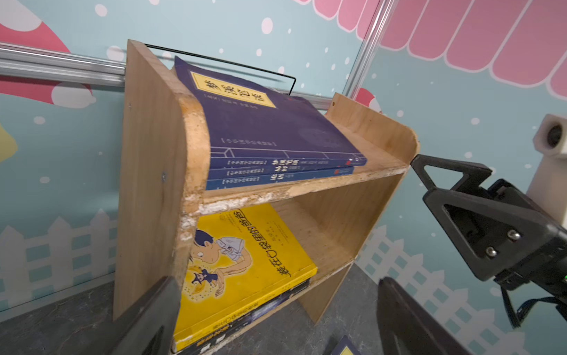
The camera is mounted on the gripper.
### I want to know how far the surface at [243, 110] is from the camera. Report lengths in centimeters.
21.2 centimeters.

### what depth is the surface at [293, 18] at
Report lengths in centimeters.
52.6 centimeters.

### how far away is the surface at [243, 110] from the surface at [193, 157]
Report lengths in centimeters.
9.3 centimeters.

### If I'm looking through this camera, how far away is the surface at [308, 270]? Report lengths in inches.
14.1 inches.

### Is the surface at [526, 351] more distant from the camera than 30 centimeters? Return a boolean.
True

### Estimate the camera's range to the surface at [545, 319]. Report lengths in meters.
0.571 meters.

